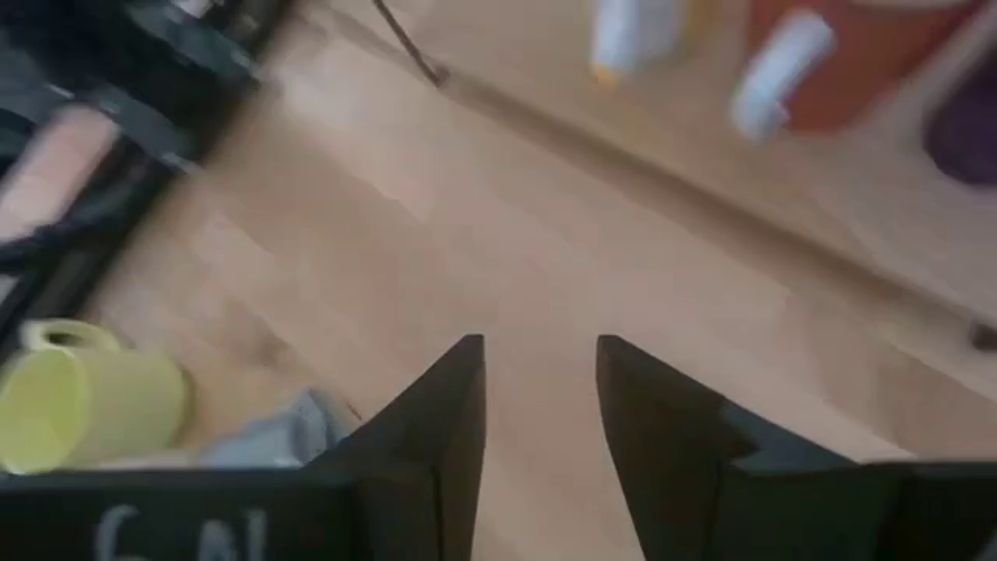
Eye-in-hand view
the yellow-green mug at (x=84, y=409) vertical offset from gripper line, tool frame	14 cm down
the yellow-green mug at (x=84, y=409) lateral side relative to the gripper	left
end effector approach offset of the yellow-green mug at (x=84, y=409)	18 cm
